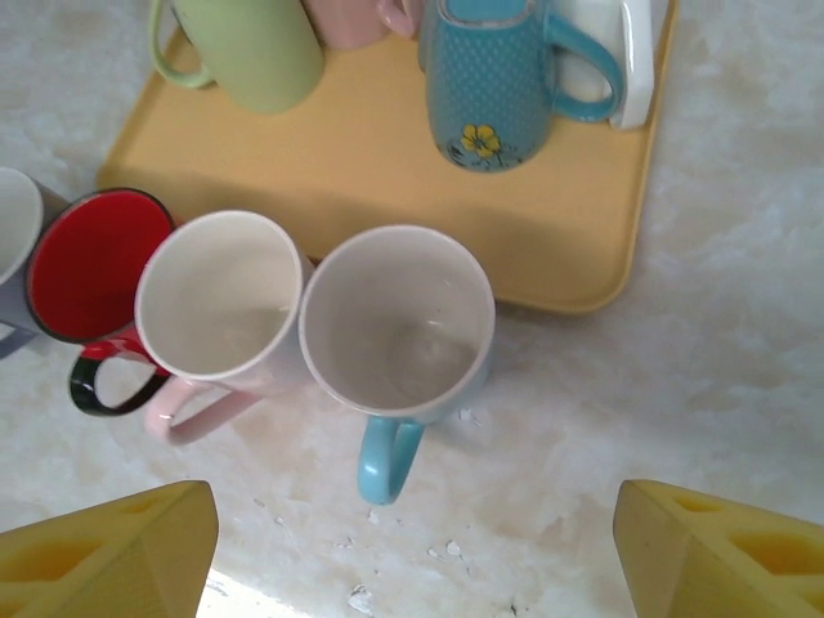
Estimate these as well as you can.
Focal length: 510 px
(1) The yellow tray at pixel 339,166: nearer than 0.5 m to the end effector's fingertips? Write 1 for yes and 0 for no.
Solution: 1
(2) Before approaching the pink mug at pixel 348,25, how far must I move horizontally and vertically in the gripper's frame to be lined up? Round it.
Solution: 5 cm to the left, 10 cm up
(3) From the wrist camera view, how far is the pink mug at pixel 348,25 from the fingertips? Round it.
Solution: Around 37 cm
